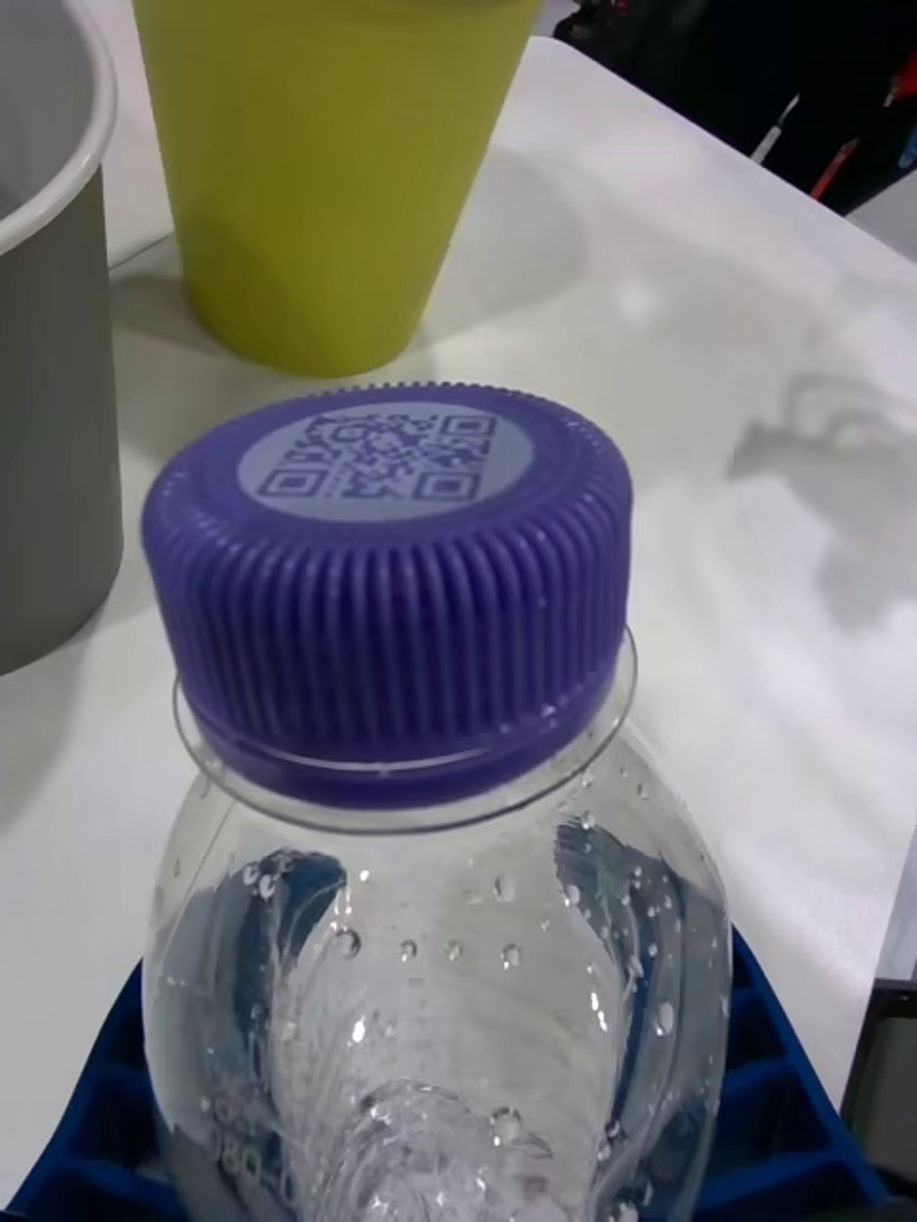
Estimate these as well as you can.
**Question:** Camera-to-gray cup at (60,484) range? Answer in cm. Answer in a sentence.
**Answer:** Its depth is about 27.3 centimeters.

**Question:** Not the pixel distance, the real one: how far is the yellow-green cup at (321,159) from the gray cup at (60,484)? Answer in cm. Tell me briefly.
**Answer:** approx 19.3 centimeters

